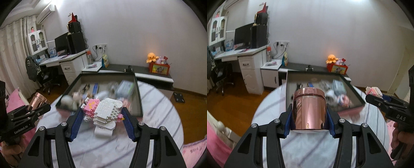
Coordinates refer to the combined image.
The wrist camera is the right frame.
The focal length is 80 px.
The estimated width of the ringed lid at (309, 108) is 4.0cm.
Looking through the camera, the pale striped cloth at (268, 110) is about 22.8cm away.
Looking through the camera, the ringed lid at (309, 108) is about 8.1cm away.
